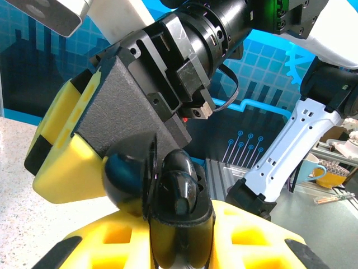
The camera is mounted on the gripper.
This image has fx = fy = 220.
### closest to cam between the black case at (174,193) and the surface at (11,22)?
The black case at (174,193)

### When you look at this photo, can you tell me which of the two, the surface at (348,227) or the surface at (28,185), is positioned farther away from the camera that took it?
The surface at (348,227)

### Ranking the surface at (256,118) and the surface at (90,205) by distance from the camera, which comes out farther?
The surface at (256,118)

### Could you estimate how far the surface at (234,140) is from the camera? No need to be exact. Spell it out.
Seventy-four centimetres

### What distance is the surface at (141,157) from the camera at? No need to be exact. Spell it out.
Seven centimetres

